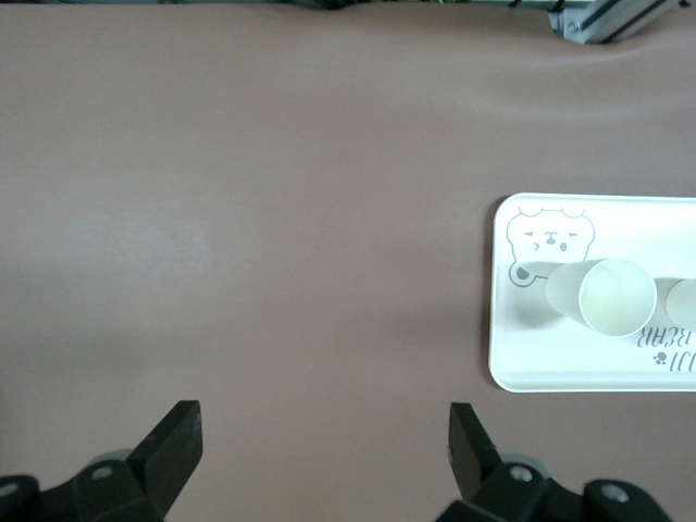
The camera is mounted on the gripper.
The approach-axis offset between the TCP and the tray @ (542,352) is 0.309 m.
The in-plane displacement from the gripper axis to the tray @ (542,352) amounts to 0.226 m right and 0.064 m down.
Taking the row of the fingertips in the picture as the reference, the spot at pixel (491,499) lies below it.
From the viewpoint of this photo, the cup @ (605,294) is 0.451 m away.
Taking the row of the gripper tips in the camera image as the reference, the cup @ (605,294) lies above it.
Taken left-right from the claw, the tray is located 0.226 m right.
